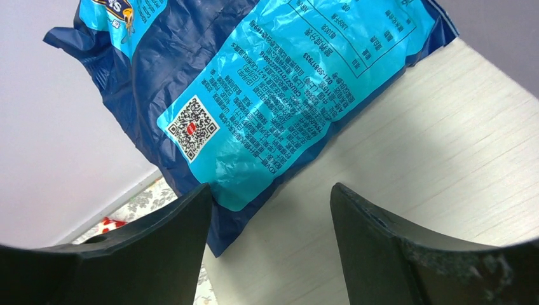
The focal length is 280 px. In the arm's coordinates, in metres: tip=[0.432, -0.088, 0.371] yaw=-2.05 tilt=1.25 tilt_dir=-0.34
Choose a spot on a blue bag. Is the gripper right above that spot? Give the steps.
Blue bag: pixel (234, 81)
Where the gripper would land: (274, 191)
Error right in the image ≈ -0.011 m
Error up in the image ≈ 0.055 m
Image right, in the arm's axes = (cos(yaw), sin(yaw)) = (cos(-2.05), sin(-2.05)) = (-0.461, -0.887)
Image up, in the arm's axes = (-sin(yaw), cos(yaw)) = (0.887, -0.461)
Move = error right · image right + error up · image up = -0.011 · (-0.461, -0.887) + 0.055 · (0.887, -0.461) = (0.054, -0.016) m
Target = tip + move = (0.432, -0.088) + (0.054, -0.016) = (0.486, -0.104) m
Length of the move = √(0.054² + (-0.016)²) = 0.056 m
Lined up (within 0.02 m)? 0.056 ≥ 0.02, so no
